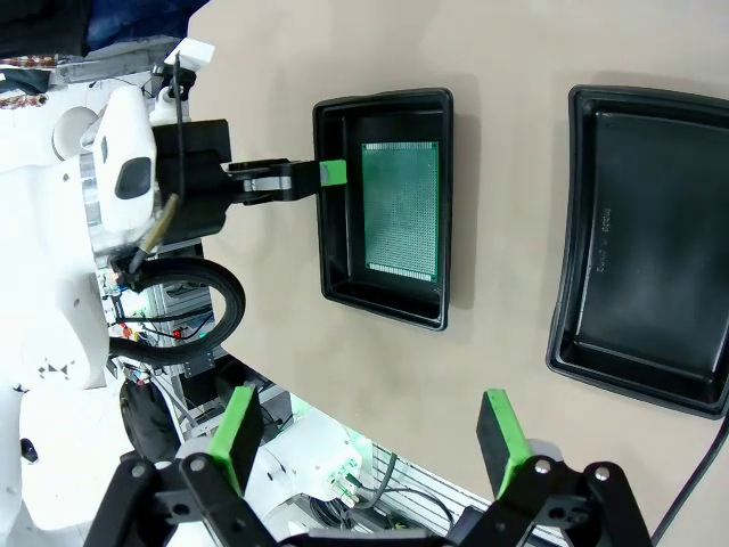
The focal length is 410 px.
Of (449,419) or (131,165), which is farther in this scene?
(449,419)

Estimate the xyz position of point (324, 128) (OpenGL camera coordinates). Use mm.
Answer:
(-36, 144, -355)

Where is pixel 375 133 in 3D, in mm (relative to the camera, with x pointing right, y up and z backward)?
(10, 136, -349)

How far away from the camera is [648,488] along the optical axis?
9.78 inches

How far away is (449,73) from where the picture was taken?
0.933ft

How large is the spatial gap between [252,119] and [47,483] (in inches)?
125.01

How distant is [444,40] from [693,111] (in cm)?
19.4

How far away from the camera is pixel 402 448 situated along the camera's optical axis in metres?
0.448

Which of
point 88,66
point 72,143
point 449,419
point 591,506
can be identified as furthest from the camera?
point 88,66

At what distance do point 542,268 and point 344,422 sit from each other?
33.9 centimetres

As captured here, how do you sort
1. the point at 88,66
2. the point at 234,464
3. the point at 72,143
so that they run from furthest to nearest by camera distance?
the point at 88,66, the point at 72,143, the point at 234,464

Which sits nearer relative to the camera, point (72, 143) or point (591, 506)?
point (591, 506)

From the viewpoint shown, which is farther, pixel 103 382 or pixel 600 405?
pixel 103 382

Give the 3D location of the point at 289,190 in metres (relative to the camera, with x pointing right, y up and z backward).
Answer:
(-0.054, 0.069, -0.288)

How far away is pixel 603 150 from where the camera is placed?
0.733 feet

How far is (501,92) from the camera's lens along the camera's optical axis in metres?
0.262

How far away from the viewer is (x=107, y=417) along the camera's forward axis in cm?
242.8

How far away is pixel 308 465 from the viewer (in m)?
0.685

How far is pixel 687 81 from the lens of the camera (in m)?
0.169

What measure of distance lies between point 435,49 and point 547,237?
0.563 ft

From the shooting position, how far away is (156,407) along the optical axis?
155.9 centimetres

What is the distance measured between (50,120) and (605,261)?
10.237 ft

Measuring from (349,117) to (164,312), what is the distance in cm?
142.7
